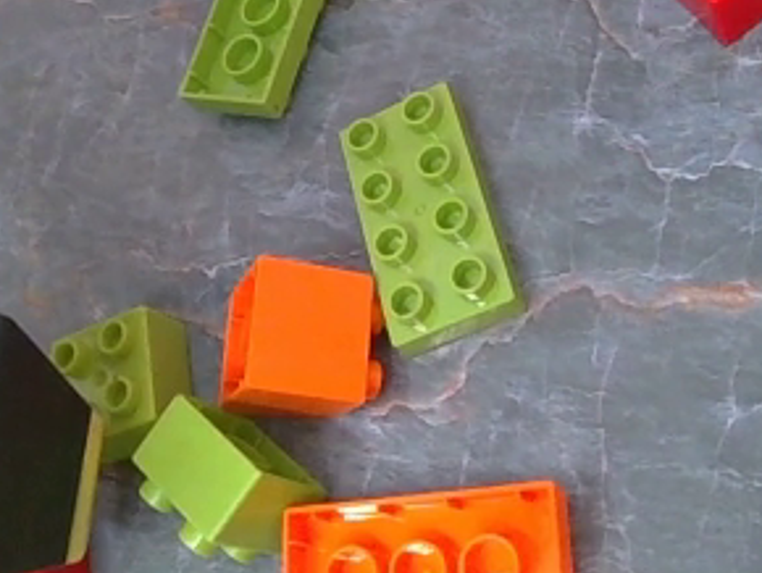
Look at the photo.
Coming at the flat orange brick @ (432, 566) from the side opposite the small orange cube @ (300, 337): is that the right or left in the camera image? Format: JSON
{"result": "right"}
If the picture loses rows of pixels from its top, does the flat orange brick @ (432, 566) outlast the small orange cube @ (300, 337)? Format: JSON
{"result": "yes"}
